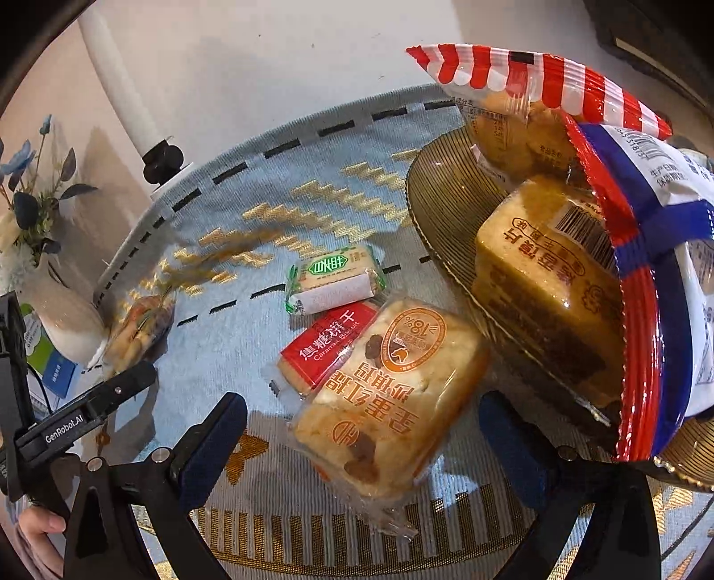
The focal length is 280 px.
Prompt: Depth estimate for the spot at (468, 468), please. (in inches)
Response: Close to 3.8 in.

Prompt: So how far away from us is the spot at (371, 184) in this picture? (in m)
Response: Roughly 0.190 m.

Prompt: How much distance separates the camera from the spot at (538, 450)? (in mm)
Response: 62 mm or so.

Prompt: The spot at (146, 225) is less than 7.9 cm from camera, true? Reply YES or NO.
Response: NO

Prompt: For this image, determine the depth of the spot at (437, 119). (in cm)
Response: It's about 16.0 cm away.

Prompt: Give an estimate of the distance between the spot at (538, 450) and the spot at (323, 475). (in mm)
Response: 77 mm or so.

